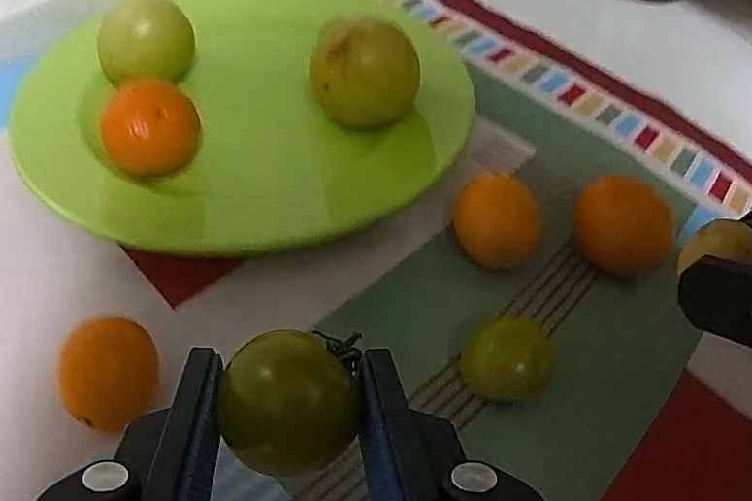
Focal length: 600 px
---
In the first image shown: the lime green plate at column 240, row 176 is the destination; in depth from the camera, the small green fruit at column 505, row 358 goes farther
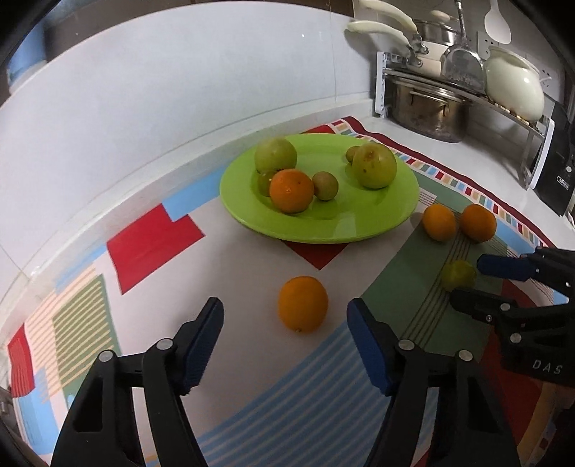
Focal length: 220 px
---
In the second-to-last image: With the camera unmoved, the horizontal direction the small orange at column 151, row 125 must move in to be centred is right.
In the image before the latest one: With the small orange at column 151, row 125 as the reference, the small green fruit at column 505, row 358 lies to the right in the picture.
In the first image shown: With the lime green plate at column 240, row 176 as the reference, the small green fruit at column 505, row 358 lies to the right in the picture.
